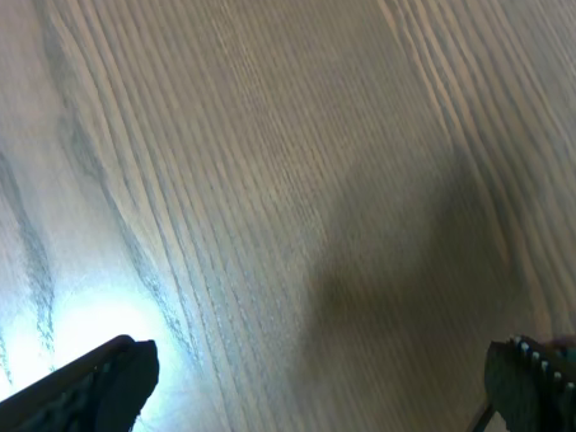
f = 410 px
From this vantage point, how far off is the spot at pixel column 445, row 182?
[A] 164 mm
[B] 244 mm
[B]
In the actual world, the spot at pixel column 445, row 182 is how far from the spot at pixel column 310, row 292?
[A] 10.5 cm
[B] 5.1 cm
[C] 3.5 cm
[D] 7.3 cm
[A]
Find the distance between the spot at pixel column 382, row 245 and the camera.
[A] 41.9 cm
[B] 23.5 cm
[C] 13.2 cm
[B]
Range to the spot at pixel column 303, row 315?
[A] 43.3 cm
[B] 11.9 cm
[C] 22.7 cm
[C]
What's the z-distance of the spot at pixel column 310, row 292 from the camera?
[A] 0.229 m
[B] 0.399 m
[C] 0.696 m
[A]
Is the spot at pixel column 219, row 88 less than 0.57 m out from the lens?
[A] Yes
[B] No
[A]
